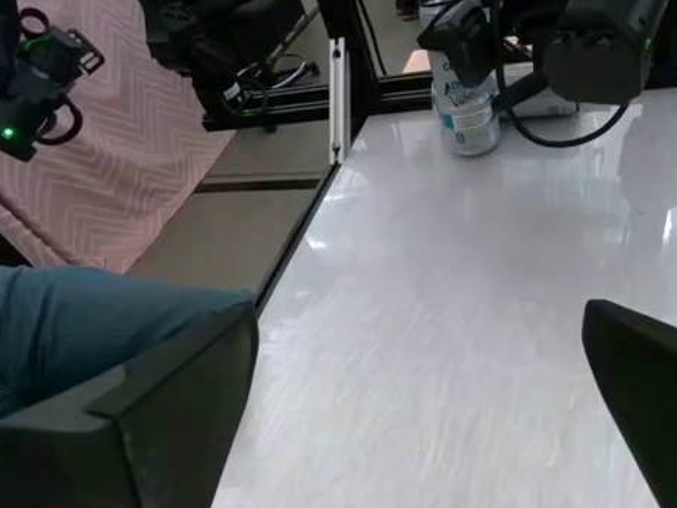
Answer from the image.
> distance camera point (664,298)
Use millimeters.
317 mm
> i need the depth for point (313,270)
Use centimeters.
45.6 cm
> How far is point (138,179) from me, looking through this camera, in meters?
2.124 m
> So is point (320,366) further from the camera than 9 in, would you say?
yes
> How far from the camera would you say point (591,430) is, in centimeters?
27.4 cm
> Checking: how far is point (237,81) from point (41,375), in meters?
0.480 m
